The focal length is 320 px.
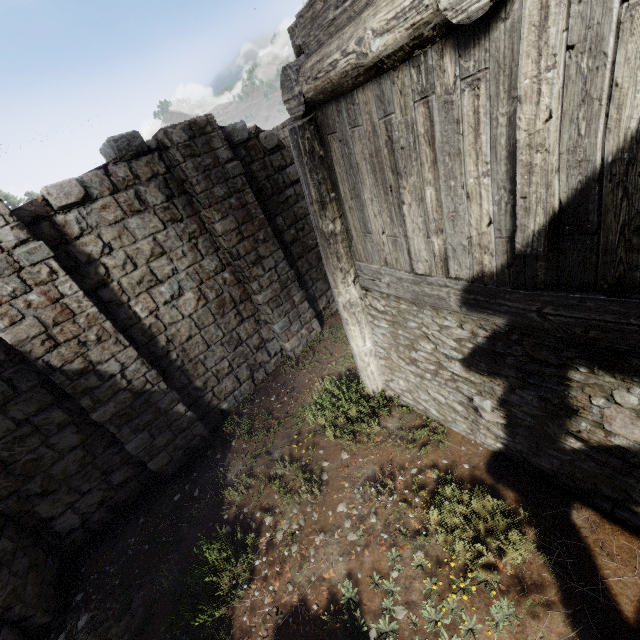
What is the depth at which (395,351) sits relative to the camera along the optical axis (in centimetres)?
533

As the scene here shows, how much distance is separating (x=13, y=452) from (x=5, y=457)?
12cm

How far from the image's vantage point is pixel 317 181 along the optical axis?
14.1 feet

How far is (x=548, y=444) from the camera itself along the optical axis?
367cm

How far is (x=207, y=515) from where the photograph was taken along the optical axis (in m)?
5.97

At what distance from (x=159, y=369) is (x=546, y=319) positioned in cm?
718

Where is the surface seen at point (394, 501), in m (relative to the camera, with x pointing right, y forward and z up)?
(1.10, 4.71, -2.67)

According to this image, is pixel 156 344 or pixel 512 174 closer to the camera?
pixel 512 174

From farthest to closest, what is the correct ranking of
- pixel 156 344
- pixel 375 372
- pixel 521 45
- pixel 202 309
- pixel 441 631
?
pixel 202 309
pixel 156 344
pixel 375 372
pixel 441 631
pixel 521 45

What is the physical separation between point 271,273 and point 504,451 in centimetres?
635

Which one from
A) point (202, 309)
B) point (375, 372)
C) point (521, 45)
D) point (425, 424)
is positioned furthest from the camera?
point (202, 309)

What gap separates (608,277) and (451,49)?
2041 millimetres

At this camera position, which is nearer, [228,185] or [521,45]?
[521,45]

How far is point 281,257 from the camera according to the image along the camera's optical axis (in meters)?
8.65

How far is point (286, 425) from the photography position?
709 cm

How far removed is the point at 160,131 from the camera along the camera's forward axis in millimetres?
6418

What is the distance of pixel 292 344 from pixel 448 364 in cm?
545

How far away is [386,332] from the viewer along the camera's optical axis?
523 centimetres

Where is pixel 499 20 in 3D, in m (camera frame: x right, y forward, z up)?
(1.16, 2.07, 1.94)

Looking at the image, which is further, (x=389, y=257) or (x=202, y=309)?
(x=202, y=309)

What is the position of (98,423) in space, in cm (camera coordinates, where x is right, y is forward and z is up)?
(-449, 649, -210)

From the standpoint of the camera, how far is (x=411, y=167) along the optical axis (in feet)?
10.3

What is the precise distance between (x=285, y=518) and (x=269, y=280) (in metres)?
5.42
